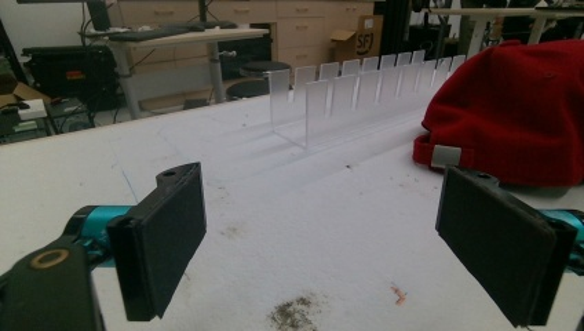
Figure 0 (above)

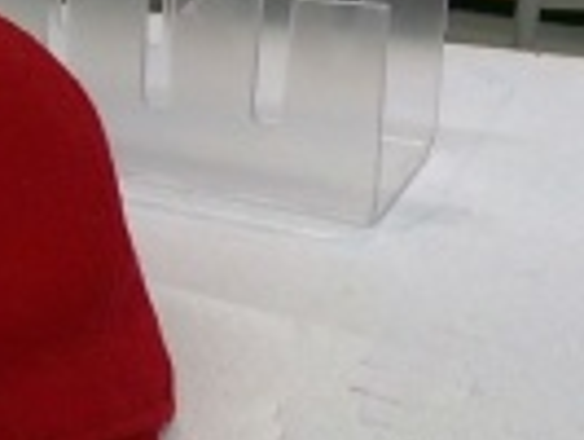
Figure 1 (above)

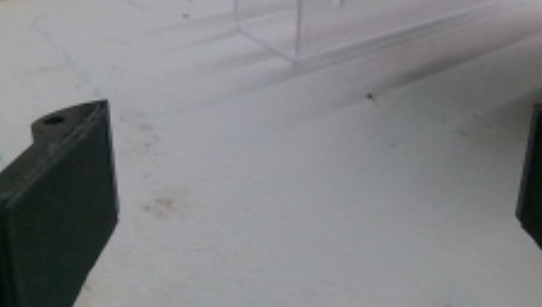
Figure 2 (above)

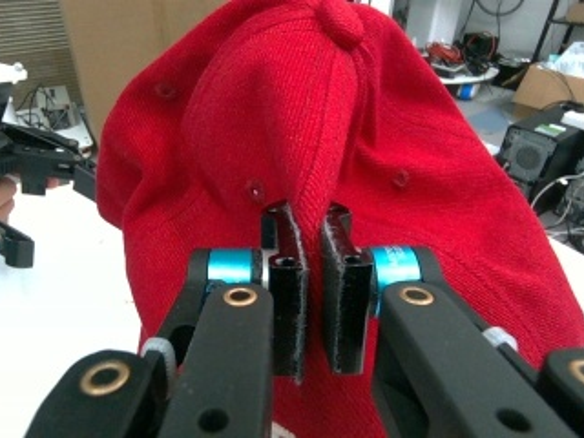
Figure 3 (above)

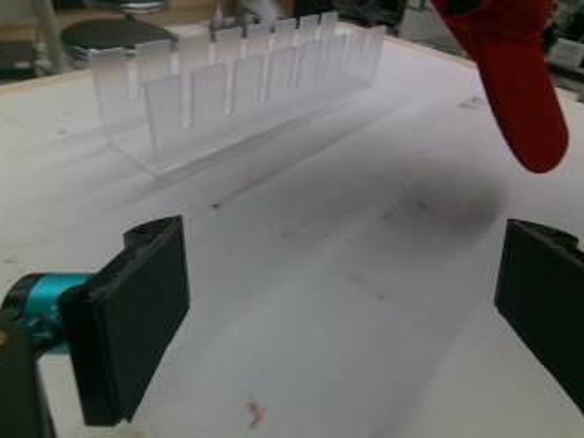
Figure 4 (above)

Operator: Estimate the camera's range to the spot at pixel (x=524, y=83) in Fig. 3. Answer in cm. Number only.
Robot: 259.4
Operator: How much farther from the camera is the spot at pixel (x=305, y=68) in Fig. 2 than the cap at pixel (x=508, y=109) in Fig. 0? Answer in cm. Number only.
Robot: 6.2
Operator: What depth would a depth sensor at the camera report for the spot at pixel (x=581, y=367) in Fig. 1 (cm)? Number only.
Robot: 24.2
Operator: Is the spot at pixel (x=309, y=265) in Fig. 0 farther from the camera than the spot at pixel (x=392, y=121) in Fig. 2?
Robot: no
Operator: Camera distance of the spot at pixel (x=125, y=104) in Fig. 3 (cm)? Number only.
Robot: 15.8
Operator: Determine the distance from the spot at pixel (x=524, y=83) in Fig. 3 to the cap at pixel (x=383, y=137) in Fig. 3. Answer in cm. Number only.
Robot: 293.9
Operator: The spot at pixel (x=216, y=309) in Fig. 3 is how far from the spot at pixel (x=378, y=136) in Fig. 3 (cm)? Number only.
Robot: 10.9
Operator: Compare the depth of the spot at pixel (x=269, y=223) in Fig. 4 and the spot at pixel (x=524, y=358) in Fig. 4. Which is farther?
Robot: spot at pixel (x=269, y=223) in Fig. 4
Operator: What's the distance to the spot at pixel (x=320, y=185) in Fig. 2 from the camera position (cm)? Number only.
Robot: 22.5
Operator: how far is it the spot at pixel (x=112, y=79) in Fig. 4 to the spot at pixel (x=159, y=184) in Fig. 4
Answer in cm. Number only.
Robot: 8.4
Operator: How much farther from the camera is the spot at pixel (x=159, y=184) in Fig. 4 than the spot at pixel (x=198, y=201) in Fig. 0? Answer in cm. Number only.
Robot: 19.7
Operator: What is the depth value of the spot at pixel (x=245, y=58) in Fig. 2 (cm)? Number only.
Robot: 33.0
